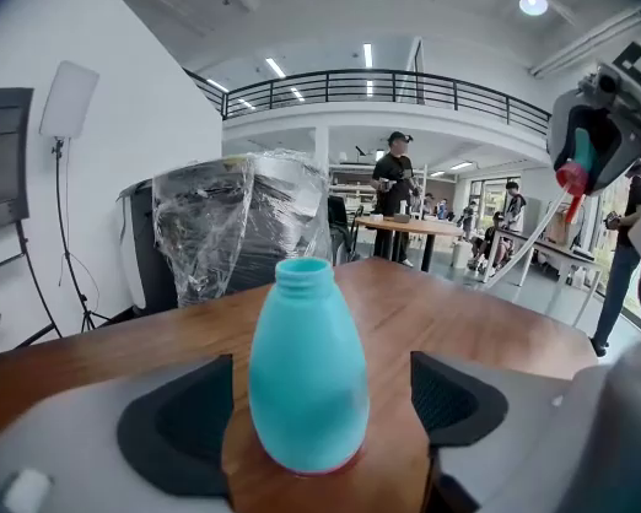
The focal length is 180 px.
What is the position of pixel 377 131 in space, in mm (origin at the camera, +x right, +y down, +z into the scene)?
(1120, -2495, 3227)

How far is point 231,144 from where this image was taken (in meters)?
3.847

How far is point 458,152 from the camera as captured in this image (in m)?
3.259

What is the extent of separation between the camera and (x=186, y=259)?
466mm

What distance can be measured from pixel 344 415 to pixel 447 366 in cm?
4.5

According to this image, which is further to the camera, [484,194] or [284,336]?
[484,194]

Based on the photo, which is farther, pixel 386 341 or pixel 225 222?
pixel 225 222

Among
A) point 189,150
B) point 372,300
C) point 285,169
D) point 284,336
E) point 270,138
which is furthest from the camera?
point 270,138

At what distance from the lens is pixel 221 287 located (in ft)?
1.566

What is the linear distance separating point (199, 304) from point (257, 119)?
438.8 cm

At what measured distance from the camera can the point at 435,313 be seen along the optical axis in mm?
273

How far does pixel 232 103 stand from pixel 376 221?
459.3 centimetres

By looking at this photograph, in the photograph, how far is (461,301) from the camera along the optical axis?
0.308 meters

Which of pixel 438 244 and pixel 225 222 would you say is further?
pixel 438 244

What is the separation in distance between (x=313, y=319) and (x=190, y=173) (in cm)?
52.5

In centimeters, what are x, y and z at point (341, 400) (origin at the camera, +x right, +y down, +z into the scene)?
(0.8, 5.5, 5.9)

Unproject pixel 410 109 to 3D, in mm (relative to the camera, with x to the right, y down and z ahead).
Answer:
(1619, -2696, 2680)

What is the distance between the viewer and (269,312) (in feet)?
0.219

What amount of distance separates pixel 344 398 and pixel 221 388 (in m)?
0.051

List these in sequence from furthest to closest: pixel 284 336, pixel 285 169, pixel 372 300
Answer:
1. pixel 285 169
2. pixel 372 300
3. pixel 284 336

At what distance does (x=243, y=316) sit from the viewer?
0.255 m

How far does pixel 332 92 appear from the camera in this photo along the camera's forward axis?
10.347 feet

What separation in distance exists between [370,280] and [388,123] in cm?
372.2
